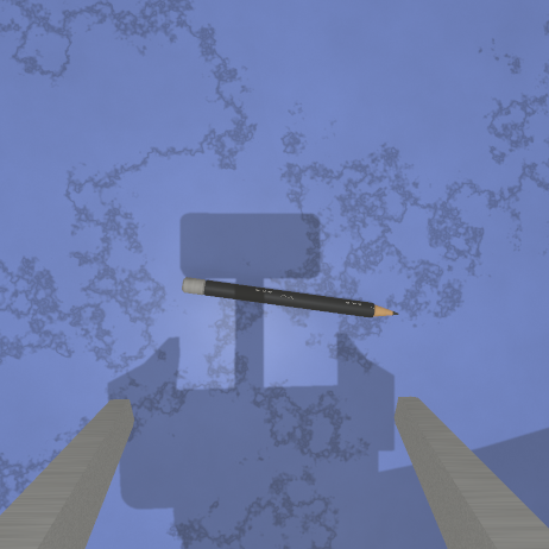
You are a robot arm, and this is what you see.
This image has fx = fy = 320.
Please tell me the depth of the pen at x=283, y=298 as seen from the camera.
(1) 6.9 inches
(2) 10.1 inches
Answer: (1)
What depth does the camera see point x=74, y=111 at?
(1) 7.0 inches
(2) 14.2 inches
(3) 28.8 inches
Answer: (1)
what is distance of point x=208, y=354 to the camera
(1) 3.2 inches
(2) 7.0 inches
Answer: (2)
How far away from the viewer does point x=359, y=503 sit?
(1) 13.9 inches
(2) 1.9 inches
(3) 7.2 inches
(4) 3.7 inches
Answer: (3)
distance camera point x=94, y=402
(1) 6.8 inches
(2) 3.6 inches
Answer: (1)
Please estimate how far the pen at x=283, y=298 lies from point x=335, y=418.
(1) 1.6 inches
(2) 5.9 inches
(3) 3.0 inches
(4) 11.5 inches
Answer: (3)
How far does point x=208, y=354 sit from point x=239, y=95?
(1) 1.5 inches
(2) 5.9 inches
(3) 3.0 inches
Answer: (2)
Is point x=239, y=95 at less than 10 inches from the camera?
(1) No
(2) Yes
Answer: (2)
